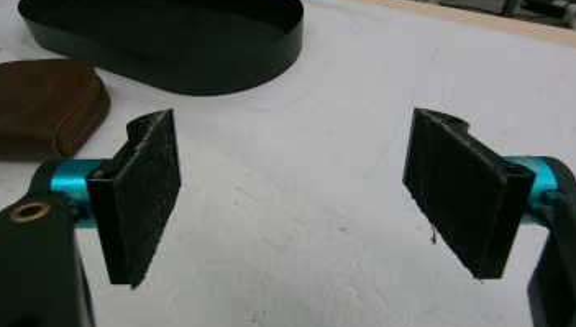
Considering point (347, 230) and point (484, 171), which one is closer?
point (484, 171)

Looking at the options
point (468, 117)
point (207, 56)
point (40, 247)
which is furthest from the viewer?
point (207, 56)

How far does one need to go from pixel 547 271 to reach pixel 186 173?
180 millimetres

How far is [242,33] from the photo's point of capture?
0.327 meters

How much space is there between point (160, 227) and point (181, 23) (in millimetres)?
302

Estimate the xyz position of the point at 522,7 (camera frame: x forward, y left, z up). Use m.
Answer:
(1.690, -1.078, 0.720)

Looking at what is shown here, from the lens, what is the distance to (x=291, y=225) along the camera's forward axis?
0.618 feet

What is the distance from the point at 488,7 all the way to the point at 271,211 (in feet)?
6.349

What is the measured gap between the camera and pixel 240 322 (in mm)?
155

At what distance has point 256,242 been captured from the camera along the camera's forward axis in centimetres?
18.2

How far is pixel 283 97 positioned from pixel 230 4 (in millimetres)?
167

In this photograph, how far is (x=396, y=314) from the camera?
0.158m

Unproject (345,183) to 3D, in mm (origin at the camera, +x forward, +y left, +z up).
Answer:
(208, -32, -11)

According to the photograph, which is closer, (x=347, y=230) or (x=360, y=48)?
(x=347, y=230)

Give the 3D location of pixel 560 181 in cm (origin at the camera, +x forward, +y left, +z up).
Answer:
(8.4, -6.1, -0.4)

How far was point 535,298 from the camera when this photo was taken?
78 mm

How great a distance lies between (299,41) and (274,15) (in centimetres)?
6.9

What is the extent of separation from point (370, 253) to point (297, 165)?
0.068 metres

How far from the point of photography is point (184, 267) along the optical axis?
6.80 inches

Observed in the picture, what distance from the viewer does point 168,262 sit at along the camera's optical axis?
0.572 ft

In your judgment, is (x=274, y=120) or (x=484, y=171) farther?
(x=274, y=120)

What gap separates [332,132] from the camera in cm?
23.7

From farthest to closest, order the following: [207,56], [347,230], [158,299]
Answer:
[207,56]
[347,230]
[158,299]
